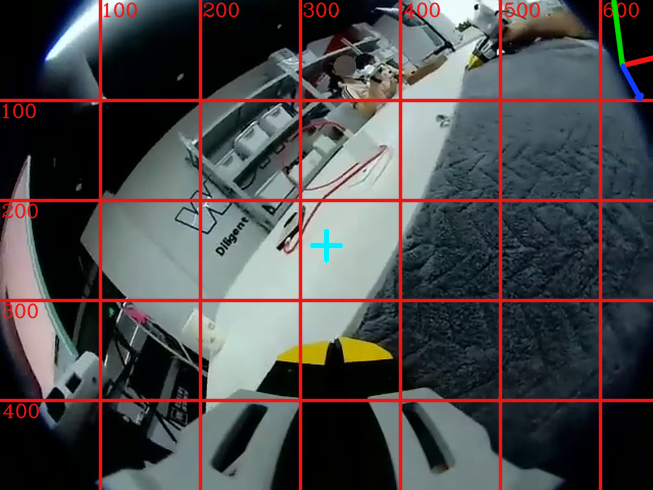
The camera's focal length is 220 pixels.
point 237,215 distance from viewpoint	2.34 m
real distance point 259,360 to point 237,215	2.42 m
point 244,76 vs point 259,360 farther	Point 244,76
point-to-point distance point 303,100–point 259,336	3.19 m
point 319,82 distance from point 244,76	1.17 m
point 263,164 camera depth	2.48 m
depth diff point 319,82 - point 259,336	2.35 m
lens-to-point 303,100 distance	2.57 m
